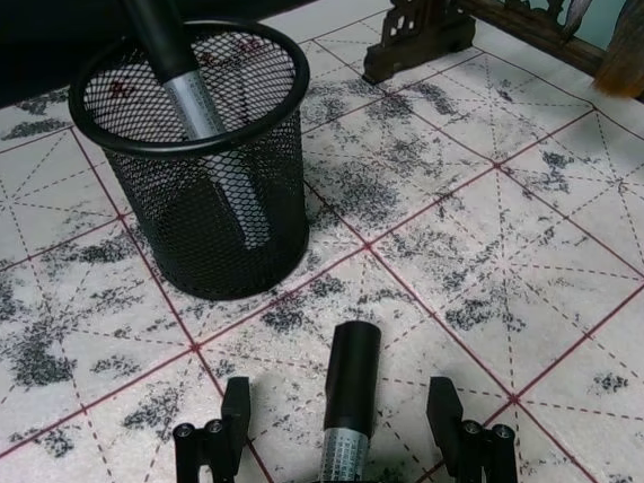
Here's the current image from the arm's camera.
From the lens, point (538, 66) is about 34.4cm away.
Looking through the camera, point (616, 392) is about 18.7cm away.
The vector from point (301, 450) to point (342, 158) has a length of 17.4cm.
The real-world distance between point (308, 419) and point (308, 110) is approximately 21.3cm.
